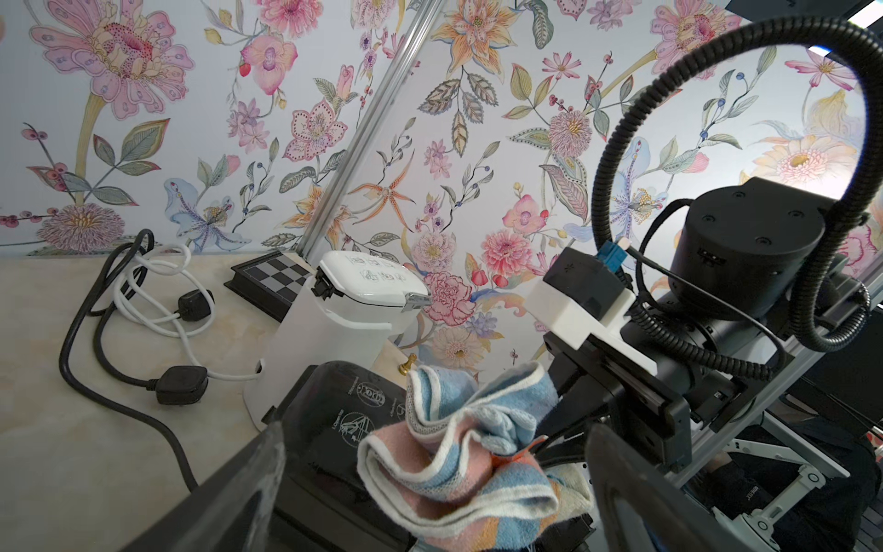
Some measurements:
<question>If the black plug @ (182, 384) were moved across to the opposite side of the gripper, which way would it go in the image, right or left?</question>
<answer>right</answer>
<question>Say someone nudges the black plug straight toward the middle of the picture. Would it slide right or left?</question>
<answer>right</answer>
